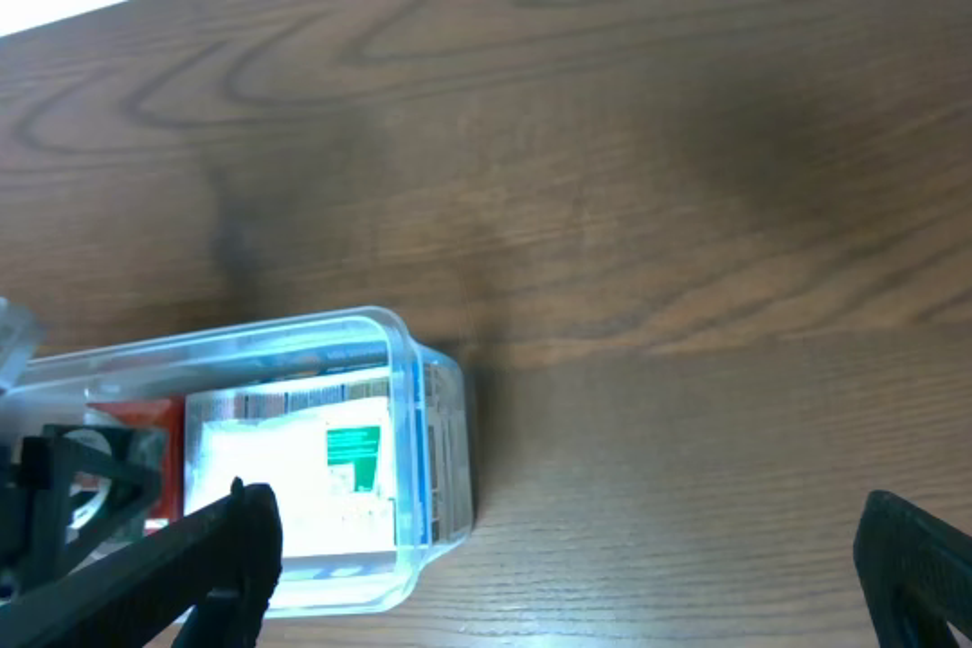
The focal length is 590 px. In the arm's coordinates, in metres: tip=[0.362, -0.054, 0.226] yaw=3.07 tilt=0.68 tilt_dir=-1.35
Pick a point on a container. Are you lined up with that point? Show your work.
Container: pixel (346, 584)
Where the gripper would land if lowered vertically: (666, 476)
Gap right in the picture ≈ -0.153 m
Gap up in the picture ≈ -0.052 m
Picture right, in the arm's axes = (cos(yaw), sin(yaw)) = (cos(3.07), sin(3.07)) = (-0.997, 0.072)
Picture up, in the arm's axes = (-sin(yaw), cos(yaw)) = (-0.072, -0.997)
Move = gap right · picture right + gap up · picture up = -0.153 · (-0.997, 0.072) + (-0.052) · (-0.072, -0.997) = (0.156, 0.041) m
Goal = tip + move = (0.362, -0.054) + (0.156, 0.041) = (0.518, -0.013) m
Distance to move = √(0.156² + 0.041²) = 0.161 m
Lined up (within 0.02 m)? 0.161 ≥ 0.02, so no
